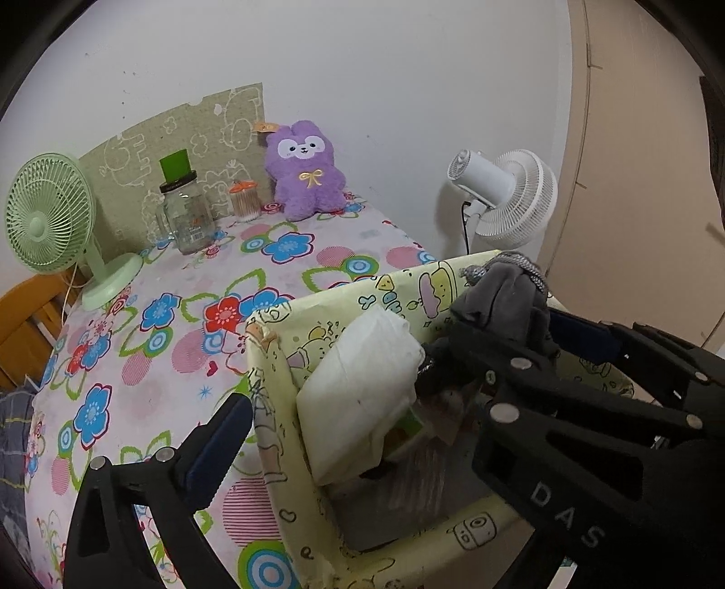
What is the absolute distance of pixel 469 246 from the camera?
693 mm

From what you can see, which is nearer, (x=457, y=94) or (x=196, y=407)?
(x=196, y=407)

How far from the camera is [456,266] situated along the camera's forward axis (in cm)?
19.0

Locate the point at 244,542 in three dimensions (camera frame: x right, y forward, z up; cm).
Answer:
(-8.6, 13.6, -16.1)

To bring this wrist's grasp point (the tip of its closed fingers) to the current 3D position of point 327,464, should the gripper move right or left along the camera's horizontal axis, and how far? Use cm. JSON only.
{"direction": "left", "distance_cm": 1.9}

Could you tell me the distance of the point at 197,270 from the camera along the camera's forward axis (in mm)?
386

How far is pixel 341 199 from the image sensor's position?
1.603 feet

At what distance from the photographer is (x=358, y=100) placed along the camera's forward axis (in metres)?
0.485

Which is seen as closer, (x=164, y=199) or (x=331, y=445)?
(x=331, y=445)

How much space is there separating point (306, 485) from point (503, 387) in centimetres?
9.7

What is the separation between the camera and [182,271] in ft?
1.276

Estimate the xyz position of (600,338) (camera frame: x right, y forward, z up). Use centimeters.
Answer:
(10.8, 9.5, -1.0)

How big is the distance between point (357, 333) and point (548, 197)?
2.011 ft

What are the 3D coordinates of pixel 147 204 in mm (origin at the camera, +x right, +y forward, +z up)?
(-476, 431, 244)

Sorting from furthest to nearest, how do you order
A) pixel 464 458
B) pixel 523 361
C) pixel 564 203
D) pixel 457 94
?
1. pixel 564 203
2. pixel 457 94
3. pixel 464 458
4. pixel 523 361

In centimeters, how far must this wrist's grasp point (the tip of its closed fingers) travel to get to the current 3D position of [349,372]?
1.3

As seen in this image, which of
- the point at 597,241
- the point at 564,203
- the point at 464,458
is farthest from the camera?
the point at 564,203

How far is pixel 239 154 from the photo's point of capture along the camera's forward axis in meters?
0.470

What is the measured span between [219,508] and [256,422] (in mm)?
127

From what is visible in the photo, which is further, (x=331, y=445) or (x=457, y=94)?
(x=457, y=94)

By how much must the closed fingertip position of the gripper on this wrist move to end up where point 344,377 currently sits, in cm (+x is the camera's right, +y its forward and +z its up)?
(-1.1, 0.8, 0.4)

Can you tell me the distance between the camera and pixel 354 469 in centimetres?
13.2

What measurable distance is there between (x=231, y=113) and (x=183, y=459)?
606mm

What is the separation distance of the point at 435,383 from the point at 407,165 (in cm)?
64.7

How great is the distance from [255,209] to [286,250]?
0.182 metres

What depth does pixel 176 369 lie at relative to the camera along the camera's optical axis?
0.248 m

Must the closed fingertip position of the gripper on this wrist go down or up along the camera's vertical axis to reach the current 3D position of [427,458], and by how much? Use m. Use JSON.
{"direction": "down", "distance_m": 0.055}
